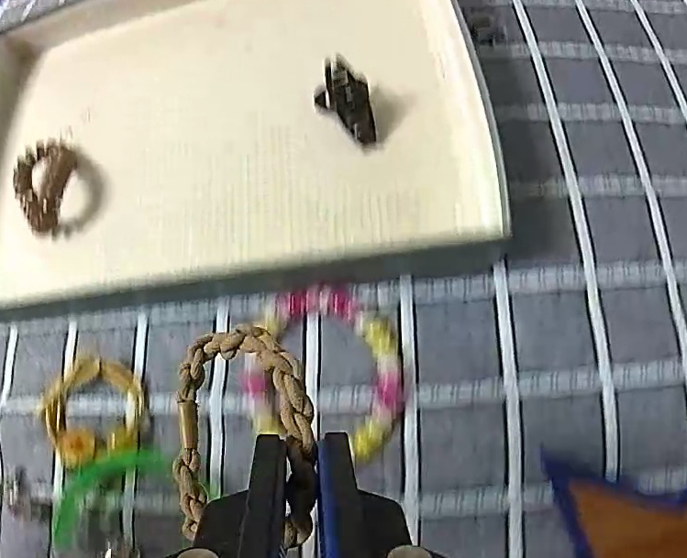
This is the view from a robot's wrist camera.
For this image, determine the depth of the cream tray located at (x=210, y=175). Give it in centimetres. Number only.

26

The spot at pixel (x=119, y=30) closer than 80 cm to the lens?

Yep.

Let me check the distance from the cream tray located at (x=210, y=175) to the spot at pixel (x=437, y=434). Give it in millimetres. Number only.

157

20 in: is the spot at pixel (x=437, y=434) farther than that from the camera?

Nope.

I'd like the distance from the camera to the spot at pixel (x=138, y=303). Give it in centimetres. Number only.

24

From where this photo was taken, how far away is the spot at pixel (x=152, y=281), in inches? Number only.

8

